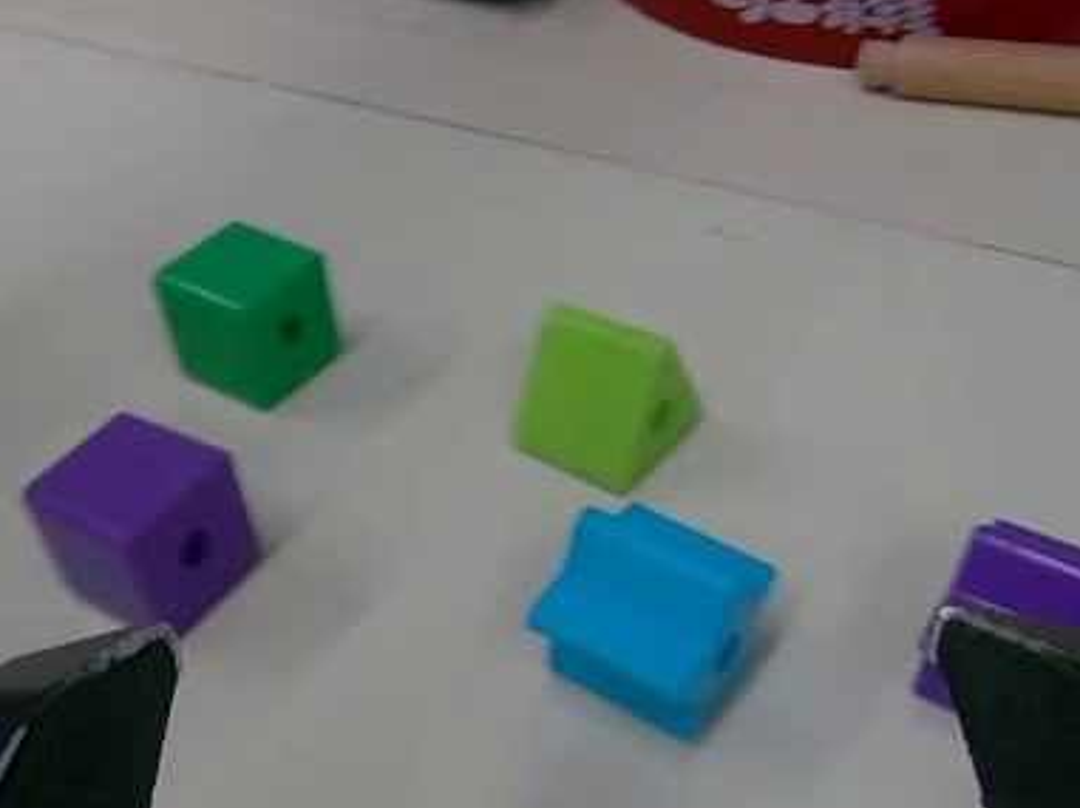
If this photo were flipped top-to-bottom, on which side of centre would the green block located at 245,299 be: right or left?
left
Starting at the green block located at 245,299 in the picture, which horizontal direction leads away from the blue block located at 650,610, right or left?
left
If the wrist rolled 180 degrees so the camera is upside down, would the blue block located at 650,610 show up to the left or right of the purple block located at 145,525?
left
